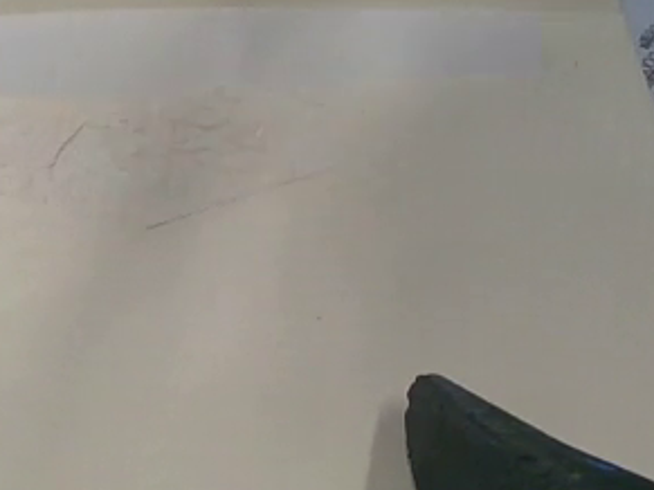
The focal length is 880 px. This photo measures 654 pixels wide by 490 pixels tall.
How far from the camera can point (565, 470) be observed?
0.104m

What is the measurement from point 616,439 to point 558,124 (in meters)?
0.068

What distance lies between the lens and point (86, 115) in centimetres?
18.0

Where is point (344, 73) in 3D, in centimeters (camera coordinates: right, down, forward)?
(0.3, -3.7, 19.5)

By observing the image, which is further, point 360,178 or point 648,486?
point 360,178

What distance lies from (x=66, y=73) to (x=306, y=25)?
0.054 meters

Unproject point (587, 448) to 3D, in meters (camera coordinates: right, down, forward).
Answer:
(0.044, 0.035, 0.159)

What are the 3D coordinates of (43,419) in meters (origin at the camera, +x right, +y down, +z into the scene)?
(-0.049, 0.030, 0.146)

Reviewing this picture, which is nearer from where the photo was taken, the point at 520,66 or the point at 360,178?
the point at 360,178

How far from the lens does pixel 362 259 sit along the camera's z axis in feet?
0.563

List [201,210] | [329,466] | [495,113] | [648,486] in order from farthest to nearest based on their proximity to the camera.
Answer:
[495,113] → [201,210] → [329,466] → [648,486]

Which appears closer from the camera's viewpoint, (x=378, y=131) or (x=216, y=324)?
(x=216, y=324)

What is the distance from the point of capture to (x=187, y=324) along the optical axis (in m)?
0.159

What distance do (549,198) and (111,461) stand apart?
100 mm

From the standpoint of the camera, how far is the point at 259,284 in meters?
0.166

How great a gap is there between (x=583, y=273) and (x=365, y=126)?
5.1 cm

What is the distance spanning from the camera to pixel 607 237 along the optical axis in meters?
0.183

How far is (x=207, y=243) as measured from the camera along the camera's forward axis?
168 millimetres

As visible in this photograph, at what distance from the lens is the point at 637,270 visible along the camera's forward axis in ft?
0.591

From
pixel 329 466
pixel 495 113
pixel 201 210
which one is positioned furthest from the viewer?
pixel 495 113

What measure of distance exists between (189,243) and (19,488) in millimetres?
56

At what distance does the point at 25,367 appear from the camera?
0.150 meters
